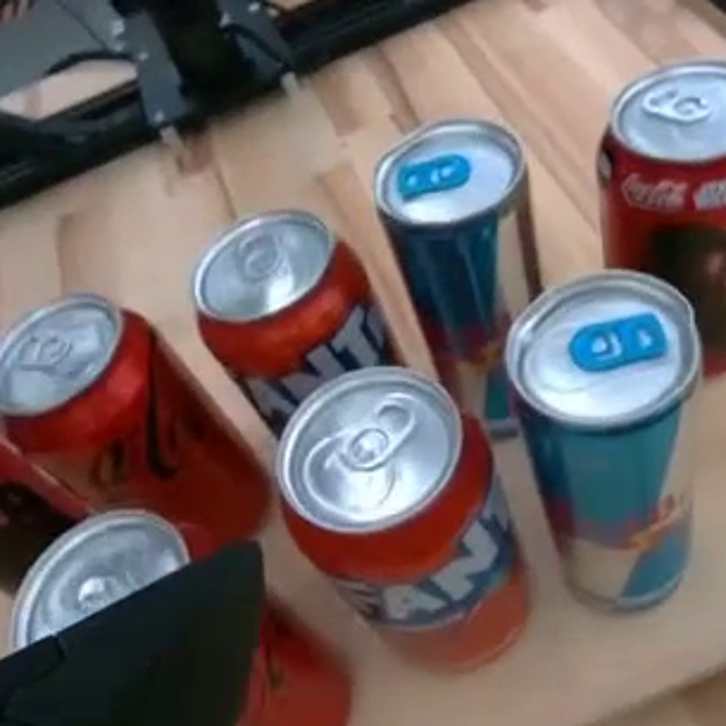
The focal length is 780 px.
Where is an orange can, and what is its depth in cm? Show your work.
Location: (393, 510)
Opposite edges: (338, 590), (489, 445)
Size in the image = sqrt((489 - 338)^2 + (590 - 445)^2) = 209 px
True size ≈ 6.1 cm
Distance = focal length * true size / size in the image = 780 * 6.1 / 209 = 22.8 cm
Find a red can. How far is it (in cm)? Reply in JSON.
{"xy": [691, 153], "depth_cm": 25.5}
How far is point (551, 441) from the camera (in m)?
0.211
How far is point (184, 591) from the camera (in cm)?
8.7
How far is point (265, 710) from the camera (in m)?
0.239
